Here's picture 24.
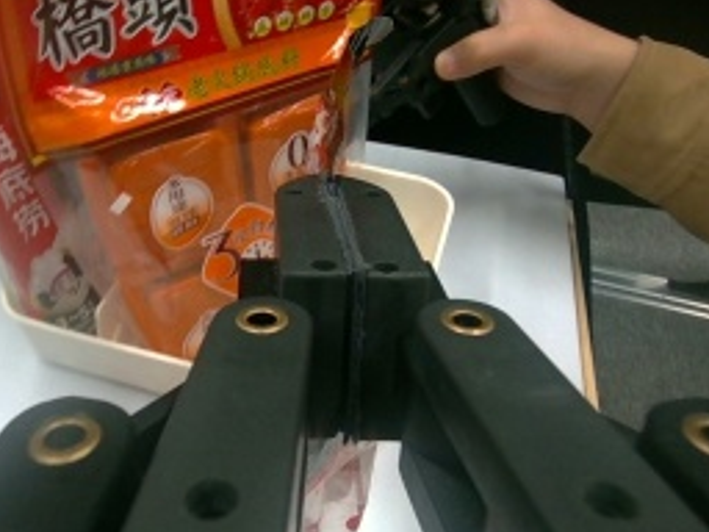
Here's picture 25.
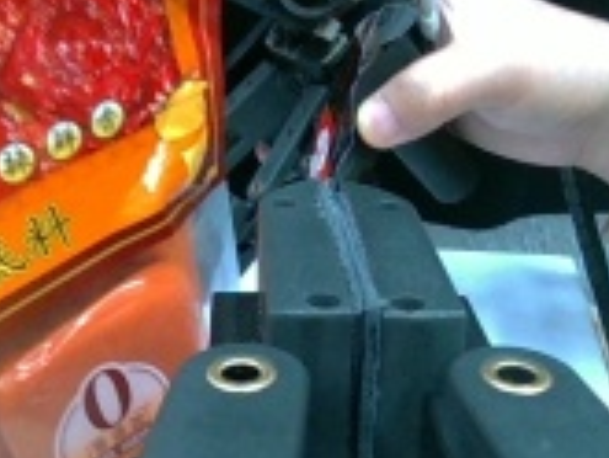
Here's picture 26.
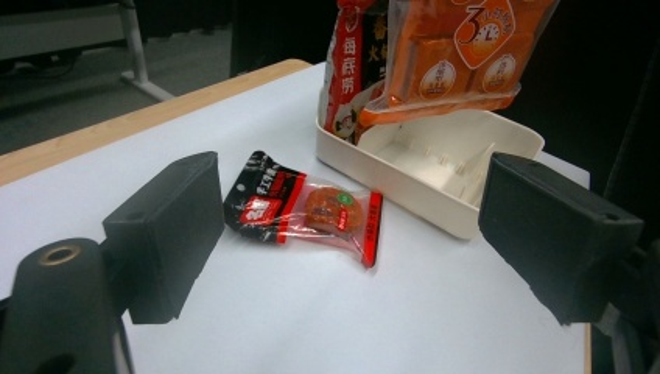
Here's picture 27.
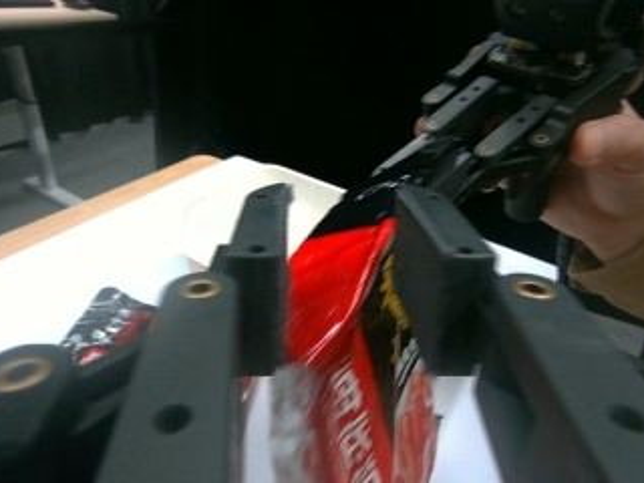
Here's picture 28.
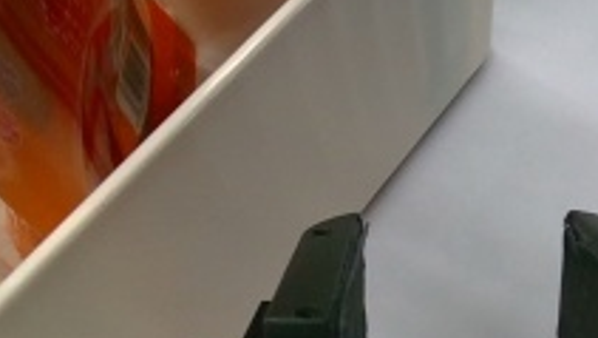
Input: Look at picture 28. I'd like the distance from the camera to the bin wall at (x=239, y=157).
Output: It's about 13.5 cm away.
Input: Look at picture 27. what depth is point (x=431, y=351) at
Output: About 8.8 cm from the camera.
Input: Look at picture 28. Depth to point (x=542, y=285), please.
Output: I'd estimate 17.1 cm.
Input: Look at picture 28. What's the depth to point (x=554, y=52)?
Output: 22.4 cm.
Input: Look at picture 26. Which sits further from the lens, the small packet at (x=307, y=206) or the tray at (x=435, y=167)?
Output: The farther one is the tray.
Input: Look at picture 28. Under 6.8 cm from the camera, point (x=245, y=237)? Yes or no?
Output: no
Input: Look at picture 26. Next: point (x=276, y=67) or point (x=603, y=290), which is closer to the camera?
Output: Point (x=603, y=290) sits closer.
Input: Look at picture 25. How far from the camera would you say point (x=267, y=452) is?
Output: Approximately 6.7 cm.
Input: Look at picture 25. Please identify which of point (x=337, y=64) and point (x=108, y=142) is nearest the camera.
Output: It's point (x=108, y=142).
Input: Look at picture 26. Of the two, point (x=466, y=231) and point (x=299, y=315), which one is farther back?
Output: Point (x=466, y=231), I'd say.
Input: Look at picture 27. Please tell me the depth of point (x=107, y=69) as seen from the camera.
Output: 239.4 cm from the camera.
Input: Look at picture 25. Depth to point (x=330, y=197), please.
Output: Estimated at 13.7 cm.
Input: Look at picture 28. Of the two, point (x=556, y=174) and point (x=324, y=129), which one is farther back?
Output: That's point (x=556, y=174).
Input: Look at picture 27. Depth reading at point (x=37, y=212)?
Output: Estimated at 172.9 cm.
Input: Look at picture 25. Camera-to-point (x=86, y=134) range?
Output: It's 17.7 cm away.
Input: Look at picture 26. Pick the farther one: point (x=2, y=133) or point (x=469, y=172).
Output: point (x=2, y=133)
